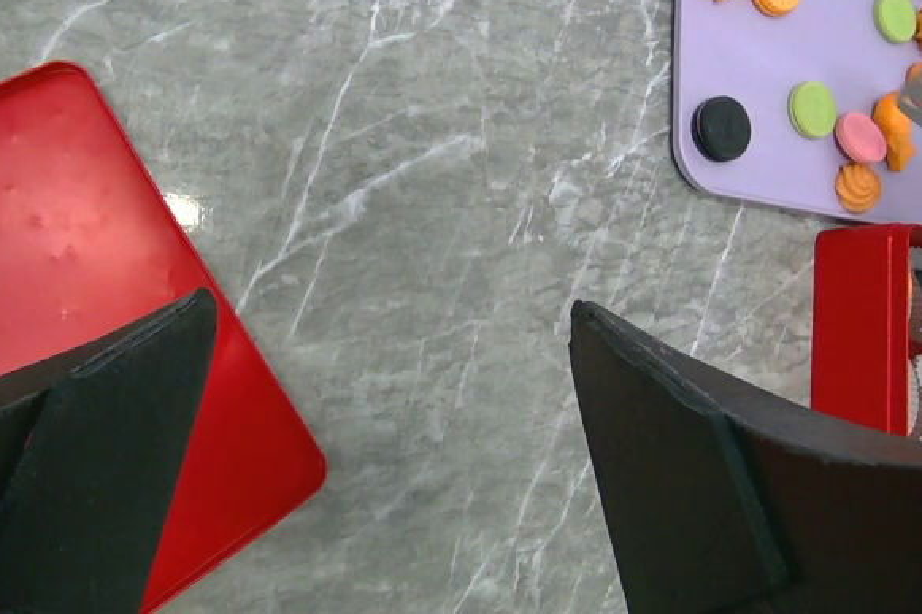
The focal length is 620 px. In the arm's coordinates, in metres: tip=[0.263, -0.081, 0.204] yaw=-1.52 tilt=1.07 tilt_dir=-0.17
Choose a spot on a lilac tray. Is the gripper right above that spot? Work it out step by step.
Lilac tray: at (737, 51)
Where the gripper would land: (269, 318)
Offset right in the picture ≈ 0.331 m
Offset up in the picture ≈ 0.202 m
Picture right, in the arm's axes = (cos(yaw), sin(yaw)) = (cos(-1.52), sin(-1.52)) = (0.051, -0.999)
Picture up, in the arm's axes = (-sin(yaw), cos(yaw)) = (0.999, 0.051)
Move = offset right × picture right + offset up × picture up = 0.331 × (0.051, -0.999) + 0.202 × (0.999, 0.051) = (0.219, -0.320) m
Target = tip + move = (0.263, -0.081) + (0.219, -0.320) = (0.482, -0.401) m
Distance to move = √(0.219² + (-0.320)²) = 0.388 m
Lined up (within 0.02 m)? 0.388 ≥ 0.02, so no
